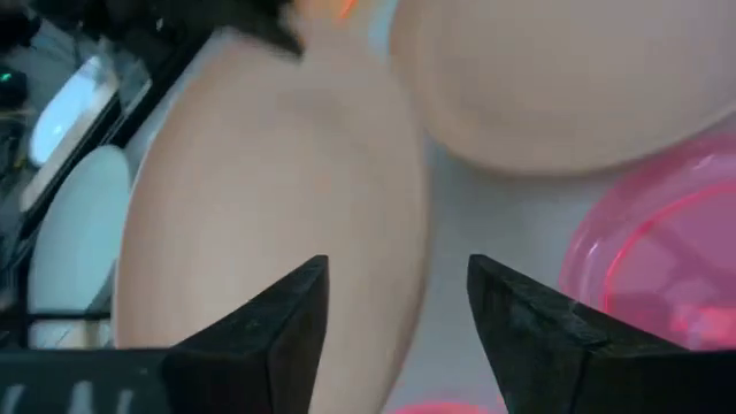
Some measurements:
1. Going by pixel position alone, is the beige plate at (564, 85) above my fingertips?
Yes
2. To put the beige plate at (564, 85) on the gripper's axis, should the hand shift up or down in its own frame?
Up
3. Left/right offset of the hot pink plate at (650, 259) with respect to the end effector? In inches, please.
Right: 4.2 in
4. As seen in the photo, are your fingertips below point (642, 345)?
No
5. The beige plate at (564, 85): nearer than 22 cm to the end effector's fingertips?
Yes
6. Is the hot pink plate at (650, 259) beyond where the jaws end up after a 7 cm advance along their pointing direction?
No
